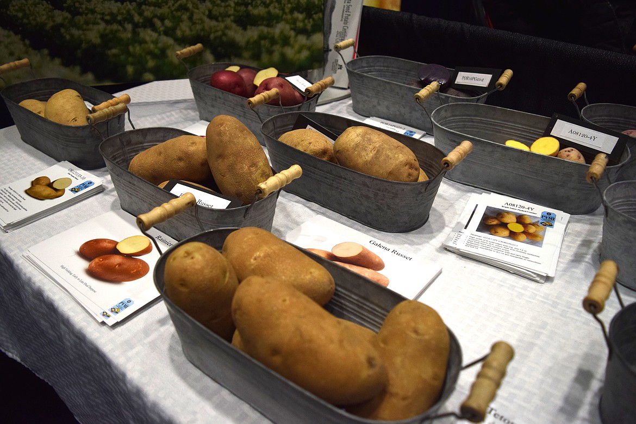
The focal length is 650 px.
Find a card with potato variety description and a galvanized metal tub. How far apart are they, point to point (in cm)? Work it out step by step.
Card with potato variety description: at (366, 256), depth ≈ 81.6 cm
Galvanized metal tub: at (516, 162), depth ≈ 91.8 cm
Difference in the image plane ≈ 25.4 cm
Depth difference = 91.8 − 81.6 = 10.2 cm
Straight-line distance = √(difference in the image plane² + depth difference²) = √(25.4² + 10.2²) = 27.4 cm
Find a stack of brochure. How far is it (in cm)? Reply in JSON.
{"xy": [85, 269], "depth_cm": 78.4}
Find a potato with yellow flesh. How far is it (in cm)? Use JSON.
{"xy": [306, 342], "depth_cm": 56.5}
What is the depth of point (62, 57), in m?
1.115
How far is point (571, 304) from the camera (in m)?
0.774
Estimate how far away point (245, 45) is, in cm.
123.5
